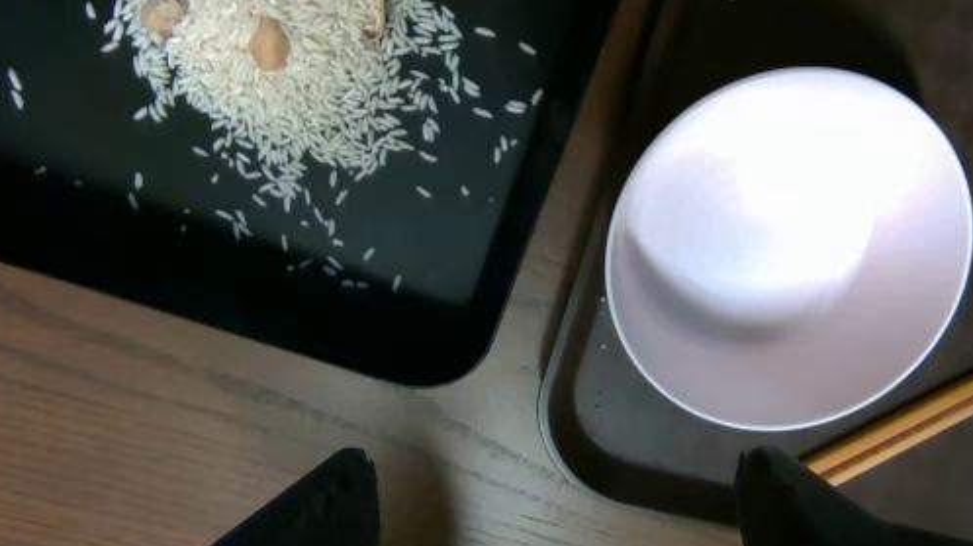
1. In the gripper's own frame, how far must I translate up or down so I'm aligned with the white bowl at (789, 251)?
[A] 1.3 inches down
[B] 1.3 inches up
A
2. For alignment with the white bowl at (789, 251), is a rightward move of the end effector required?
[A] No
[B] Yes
B
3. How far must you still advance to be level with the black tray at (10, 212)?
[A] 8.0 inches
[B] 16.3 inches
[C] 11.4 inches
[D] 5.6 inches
D
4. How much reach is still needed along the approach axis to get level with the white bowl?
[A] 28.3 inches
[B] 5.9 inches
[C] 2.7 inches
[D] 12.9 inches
B
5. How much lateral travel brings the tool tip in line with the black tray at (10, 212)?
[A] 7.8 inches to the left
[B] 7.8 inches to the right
A
